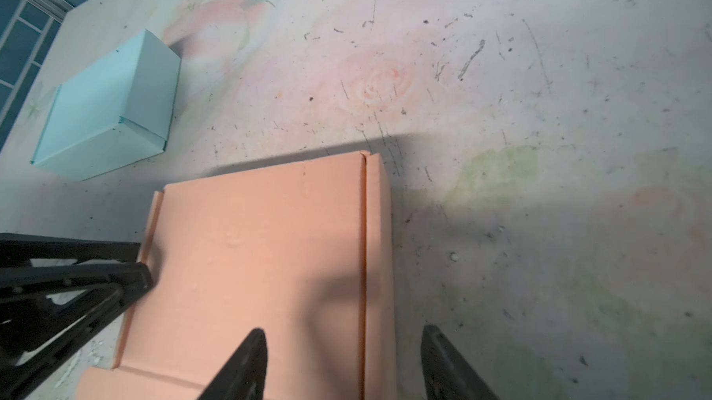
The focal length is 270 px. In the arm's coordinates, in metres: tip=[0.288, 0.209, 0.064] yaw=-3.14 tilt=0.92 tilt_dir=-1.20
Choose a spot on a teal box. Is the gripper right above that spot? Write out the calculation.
Teal box: at (108, 120)
Going straight down, the gripper lands at: (345, 338)
Gap right in the image ≈ -0.228 m
Gap up in the image ≈ 0.153 m
Image right, in the arm's axes = (cos(yaw), sin(yaw)) = (cos(-3.14), sin(-3.14)) = (-1.000, -0.002)
Image up, in the arm's axes = (-sin(yaw), cos(yaw)) = (0.002, -1.000)
Move = gap right × image right + gap up × image up = -0.228 × (-1.000, -0.002) + 0.153 × (0.002, -1.000) = (0.228, -0.153) m
Goal = tip + move = (0.288, 0.209) + (0.228, -0.153) = (0.516, 0.056) m
Length of the move = √(0.228² + (-0.153)²) = 0.275 m
Lined up (within 0.02 m)? 0.275 ≥ 0.02, so no
